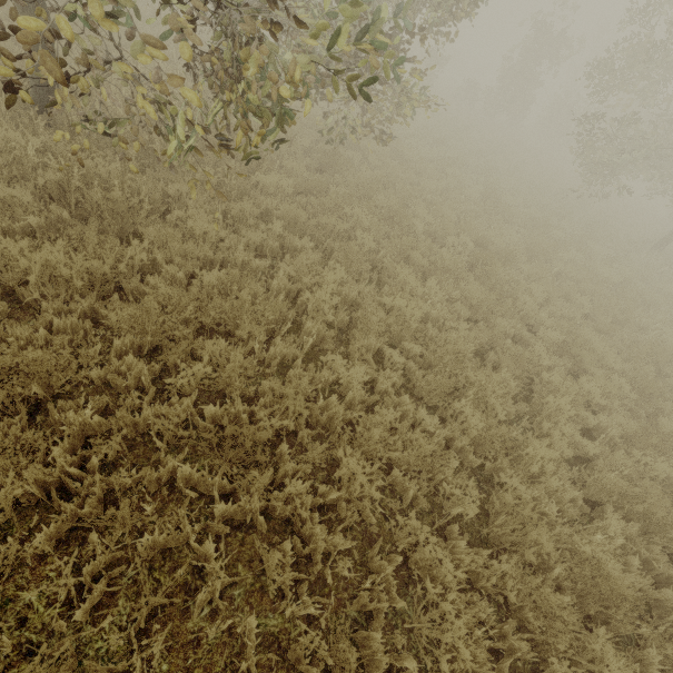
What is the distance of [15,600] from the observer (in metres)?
2.49

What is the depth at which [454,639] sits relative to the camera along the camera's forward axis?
2.84 meters

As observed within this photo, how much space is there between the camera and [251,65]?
3.47 metres

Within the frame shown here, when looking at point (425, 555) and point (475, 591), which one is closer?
point (425, 555)

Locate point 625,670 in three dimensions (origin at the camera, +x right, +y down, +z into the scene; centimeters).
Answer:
(284, 328, 348)

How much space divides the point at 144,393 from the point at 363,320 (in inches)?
119

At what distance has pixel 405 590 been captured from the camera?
3413mm

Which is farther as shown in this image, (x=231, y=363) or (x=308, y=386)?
(x=308, y=386)

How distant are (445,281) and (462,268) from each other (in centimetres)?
56

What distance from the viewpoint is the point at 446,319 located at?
6.54m

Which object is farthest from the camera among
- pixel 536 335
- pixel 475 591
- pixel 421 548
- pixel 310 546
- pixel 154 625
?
pixel 536 335

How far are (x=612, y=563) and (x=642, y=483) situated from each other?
1722 millimetres

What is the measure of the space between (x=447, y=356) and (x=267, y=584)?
3676 mm

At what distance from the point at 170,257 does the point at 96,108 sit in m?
4.43

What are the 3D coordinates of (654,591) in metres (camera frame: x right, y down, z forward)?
(3.56, 2.86, 3.99)

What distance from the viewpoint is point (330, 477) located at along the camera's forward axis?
3937 millimetres

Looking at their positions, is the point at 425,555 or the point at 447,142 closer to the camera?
the point at 425,555

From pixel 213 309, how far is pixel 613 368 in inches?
318

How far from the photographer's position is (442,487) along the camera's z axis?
14.2ft

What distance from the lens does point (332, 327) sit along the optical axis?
5677mm

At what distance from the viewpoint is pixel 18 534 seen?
2.72 meters

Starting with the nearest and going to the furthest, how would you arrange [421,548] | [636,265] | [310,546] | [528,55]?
[310,546], [421,548], [636,265], [528,55]
